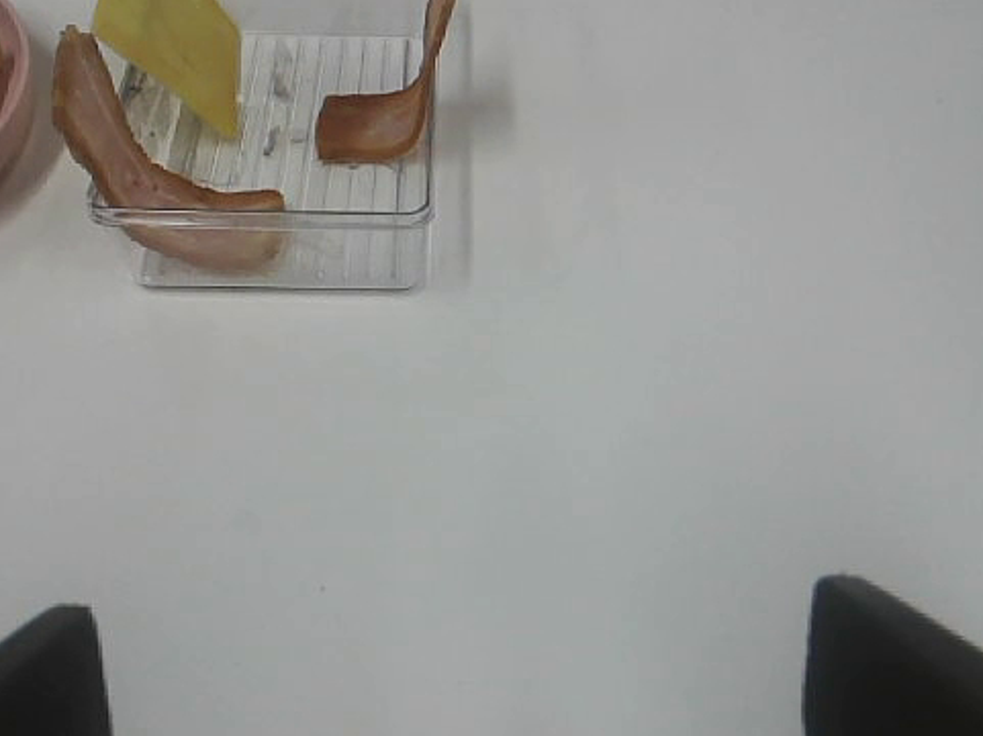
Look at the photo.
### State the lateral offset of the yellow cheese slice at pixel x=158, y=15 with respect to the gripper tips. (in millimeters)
left: 116 mm

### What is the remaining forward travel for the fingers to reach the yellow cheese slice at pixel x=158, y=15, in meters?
approx. 0.383 m

